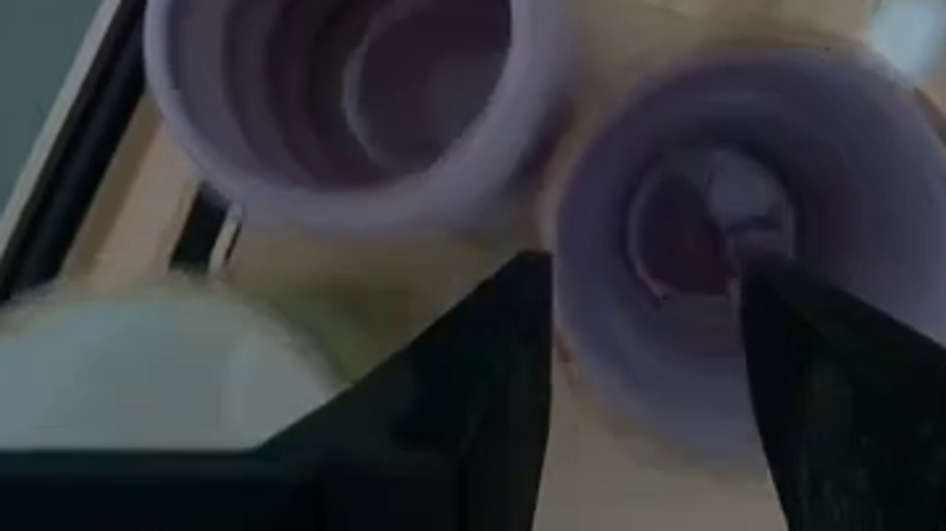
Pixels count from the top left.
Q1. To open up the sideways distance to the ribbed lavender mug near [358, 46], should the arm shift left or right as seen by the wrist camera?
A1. right

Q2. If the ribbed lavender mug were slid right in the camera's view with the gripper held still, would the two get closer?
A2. yes

